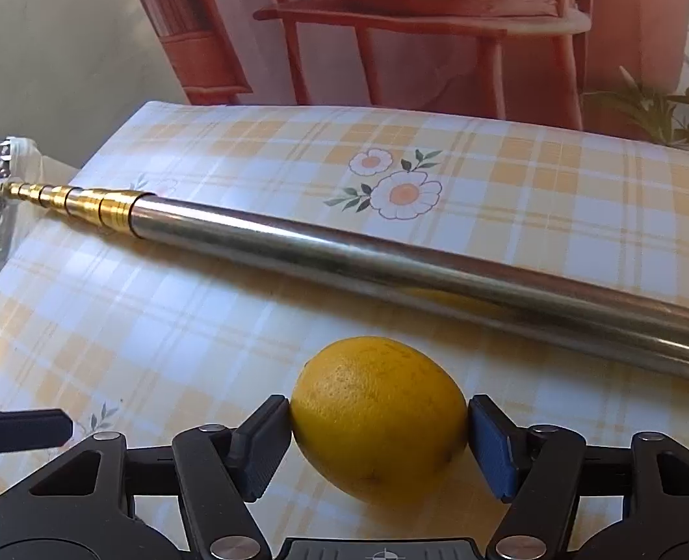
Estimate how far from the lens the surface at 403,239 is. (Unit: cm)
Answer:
Depth: 24.7cm.
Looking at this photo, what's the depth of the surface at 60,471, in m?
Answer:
0.069m.
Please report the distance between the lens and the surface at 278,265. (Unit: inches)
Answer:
The surface at 278,265 sits about 9.3in away.
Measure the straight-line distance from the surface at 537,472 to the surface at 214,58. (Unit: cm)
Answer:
About 83.7cm apart.
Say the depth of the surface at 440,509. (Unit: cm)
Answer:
Approximately 16.2cm.
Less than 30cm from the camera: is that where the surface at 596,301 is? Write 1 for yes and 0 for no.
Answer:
1
